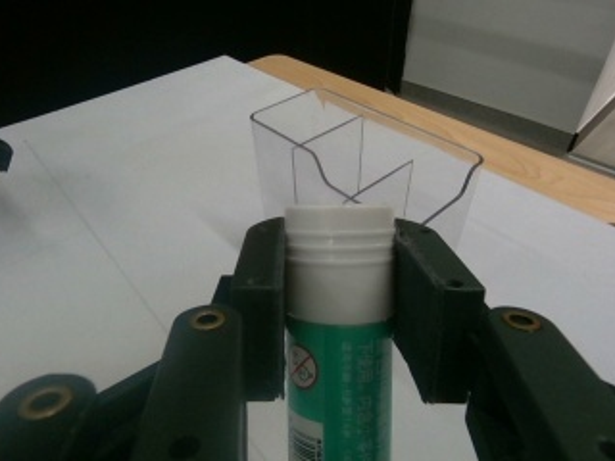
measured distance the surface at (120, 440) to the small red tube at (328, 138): Can't see any small red tube
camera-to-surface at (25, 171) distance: 40 centimetres
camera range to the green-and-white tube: 9 centimetres
